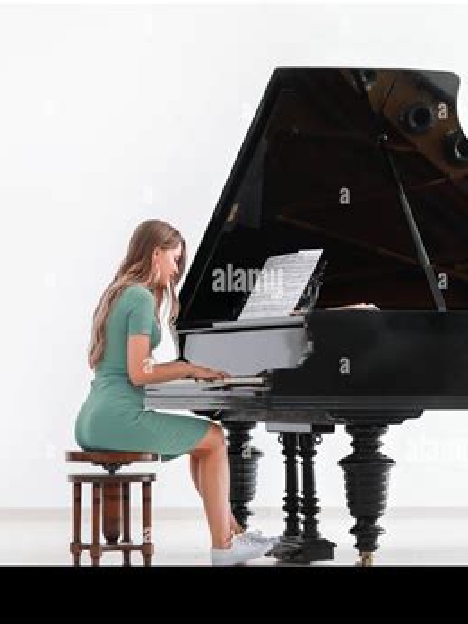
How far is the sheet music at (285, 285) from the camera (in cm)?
651.2
